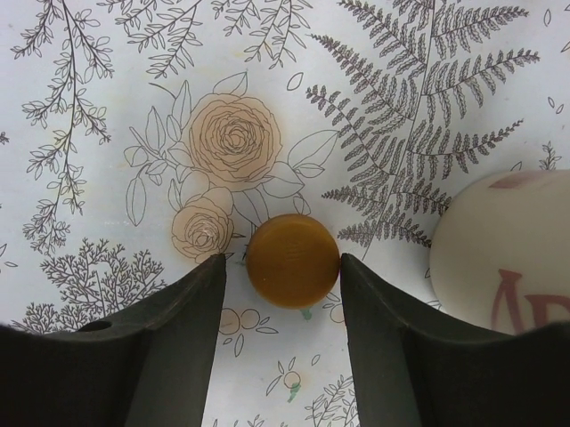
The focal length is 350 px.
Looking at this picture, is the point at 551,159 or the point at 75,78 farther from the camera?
the point at 551,159

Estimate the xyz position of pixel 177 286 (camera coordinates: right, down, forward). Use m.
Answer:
(-0.032, 0.021, 0.105)

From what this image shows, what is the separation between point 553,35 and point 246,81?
0.137 m

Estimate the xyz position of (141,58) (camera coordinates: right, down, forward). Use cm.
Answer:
(-5.8, -6.5, 14.1)

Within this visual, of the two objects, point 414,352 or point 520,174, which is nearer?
point 414,352

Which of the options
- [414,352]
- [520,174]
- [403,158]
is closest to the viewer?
[414,352]

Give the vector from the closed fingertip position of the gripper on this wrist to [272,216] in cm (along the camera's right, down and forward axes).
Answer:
(-0.4, -1.9, 0.4)

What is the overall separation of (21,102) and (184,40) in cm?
7.0

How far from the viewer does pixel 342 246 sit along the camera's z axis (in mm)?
157

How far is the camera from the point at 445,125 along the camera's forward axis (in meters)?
0.155

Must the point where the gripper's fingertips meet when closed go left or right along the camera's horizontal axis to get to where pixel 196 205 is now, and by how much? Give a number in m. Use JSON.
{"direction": "left", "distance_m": 0.037}

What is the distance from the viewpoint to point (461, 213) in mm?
143

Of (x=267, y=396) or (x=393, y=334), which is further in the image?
(x=267, y=396)

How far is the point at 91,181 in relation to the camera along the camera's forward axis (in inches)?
5.71

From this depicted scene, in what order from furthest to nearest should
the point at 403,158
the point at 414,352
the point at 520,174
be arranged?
the point at 403,158 > the point at 520,174 > the point at 414,352

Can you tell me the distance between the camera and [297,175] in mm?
152

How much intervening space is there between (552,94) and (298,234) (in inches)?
5.22

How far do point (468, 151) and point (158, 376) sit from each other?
0.498 feet

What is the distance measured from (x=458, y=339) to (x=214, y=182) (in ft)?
0.367

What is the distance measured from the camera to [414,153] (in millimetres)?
155

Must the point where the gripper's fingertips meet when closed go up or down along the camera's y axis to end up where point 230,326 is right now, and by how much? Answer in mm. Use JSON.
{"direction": "down", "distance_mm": 30}

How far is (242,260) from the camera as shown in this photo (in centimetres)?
15.4

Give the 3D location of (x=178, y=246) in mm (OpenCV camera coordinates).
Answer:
(-46, 13, 151)

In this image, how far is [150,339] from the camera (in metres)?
0.068

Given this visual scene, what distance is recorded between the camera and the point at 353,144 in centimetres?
15.2

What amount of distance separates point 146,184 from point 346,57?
0.328 ft

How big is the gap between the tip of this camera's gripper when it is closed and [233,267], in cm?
2.2
